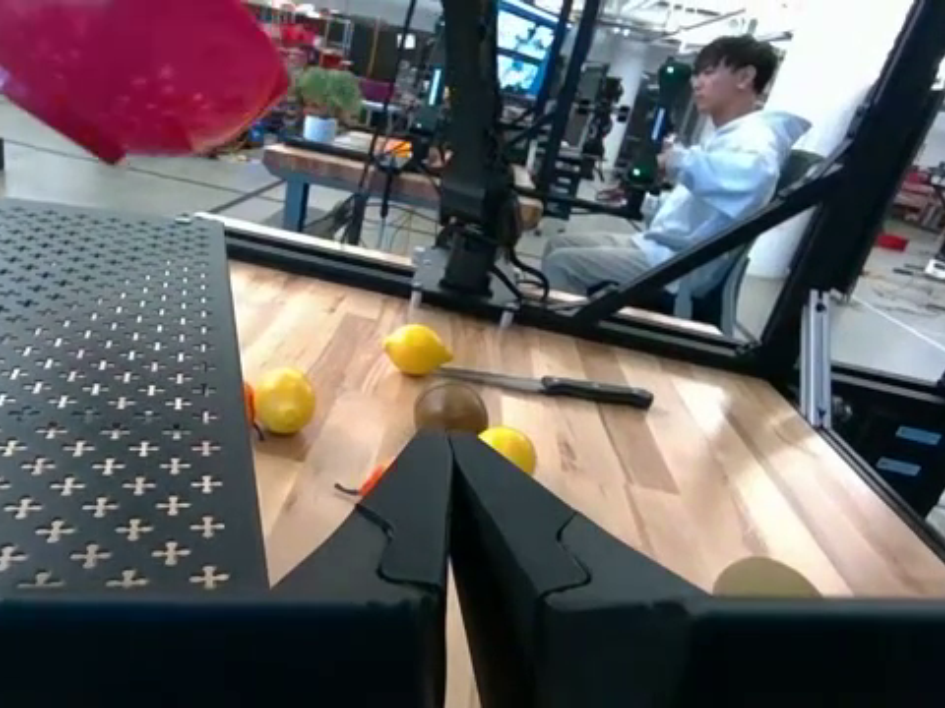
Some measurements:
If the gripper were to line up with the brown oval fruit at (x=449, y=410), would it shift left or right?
right
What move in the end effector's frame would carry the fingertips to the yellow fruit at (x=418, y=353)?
right 17 mm, down 129 mm, forward 428 mm
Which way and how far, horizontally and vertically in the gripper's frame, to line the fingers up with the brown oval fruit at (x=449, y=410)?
right 33 mm, down 127 mm
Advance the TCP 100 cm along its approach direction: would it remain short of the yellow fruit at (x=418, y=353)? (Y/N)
N
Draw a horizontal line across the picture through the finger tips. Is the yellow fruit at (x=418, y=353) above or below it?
above
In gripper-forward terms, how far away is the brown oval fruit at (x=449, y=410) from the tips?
304 mm
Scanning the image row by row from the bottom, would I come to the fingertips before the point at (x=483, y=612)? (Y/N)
N
